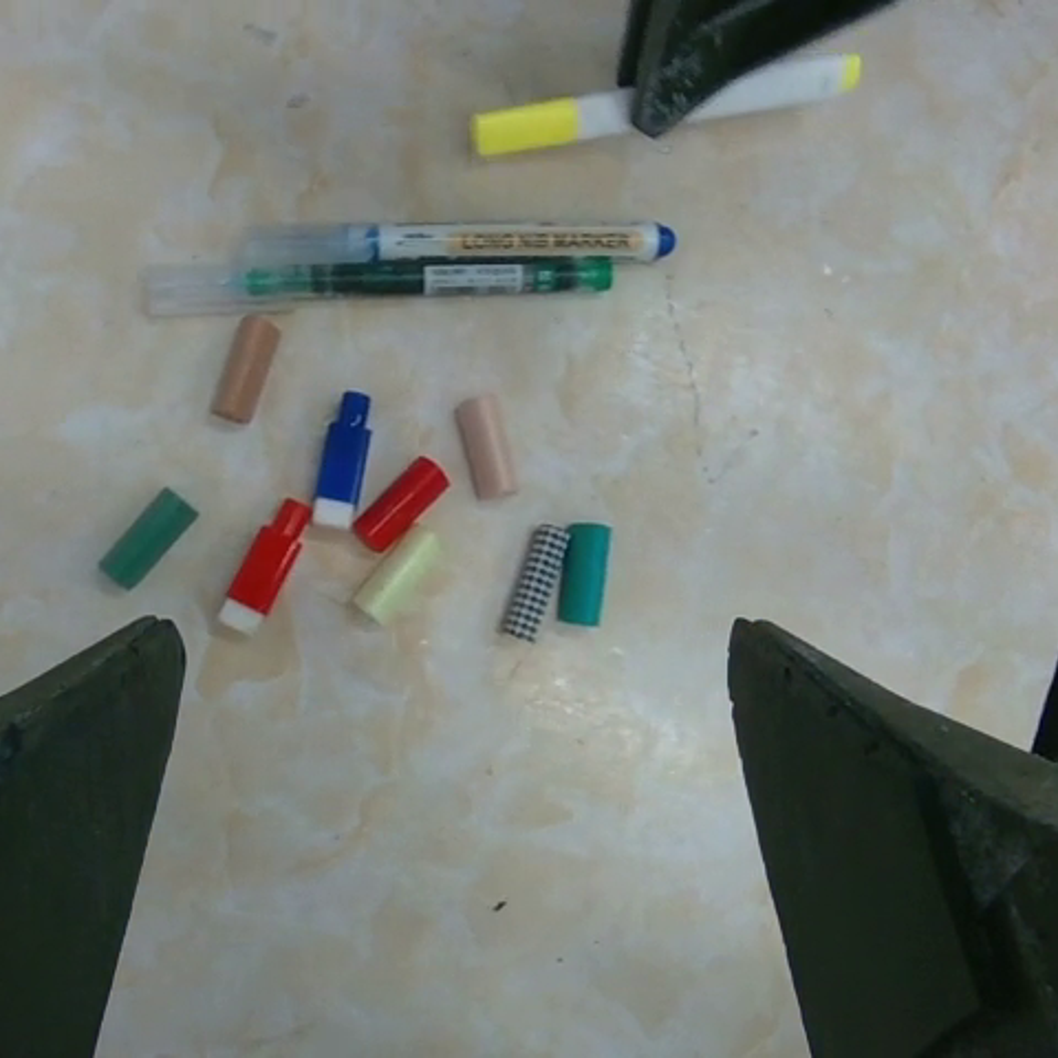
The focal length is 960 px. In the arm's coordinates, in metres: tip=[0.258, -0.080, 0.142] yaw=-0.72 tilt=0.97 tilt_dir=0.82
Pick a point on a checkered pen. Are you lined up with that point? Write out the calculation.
Checkered pen: at (530, 600)
Going straight down, the gripper lands at: (433, 641)
Error right in the image ≈ 0.028 m
Error up in the image ≈ 0.012 m
Image right, in the arm's axes = (cos(yaw), sin(yaw)) = (cos(-0.72), sin(-0.72)) = (0.752, -0.659)
Image up, in the arm's axes = (-sin(yaw), cos(yaw)) = (0.659, 0.752)
Move = error right × image right + error up × image up = 0.028 × (0.752, -0.659) + 0.012 × (0.659, 0.752) = (0.029, -0.009) m
New position = tip + move = (0.258, -0.080) + (0.029, -0.009) = (0.287, -0.089) m
Length of the move = √(0.029² + (-0.009)²) = 0.030 m
Lined up (within 0.02 m)? 0.030 ≥ 0.02, so no
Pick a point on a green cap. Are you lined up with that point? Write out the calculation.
Green cap: at (128, 563)
Going straight down, the gripper lands at: (433, 641)
Error right in the image ≈ -0.087 m
Error up in the image ≈ 0.022 m
Image right, in the arm's axes = (cos(yaw), sin(yaw)) = (cos(-0.72), sin(-0.72)) = (0.752, -0.659)
Image up, in the arm's axes = (-sin(yaw), cos(yaw)) = (0.659, 0.752)
Move = error right × image right + error up × image up = -0.087 × (0.752, -0.659) + 0.022 × (0.659, 0.752) = (-0.051, 0.074) m
New position = tip + move = (0.258, -0.080) + (-0.051, 0.074) = (0.207, -0.006) m
Length of the move = √((-0.051)² + 0.074²) = 0.090 m
Lined up (within 0.02 m)? 0.090 ≥ 0.02, so no
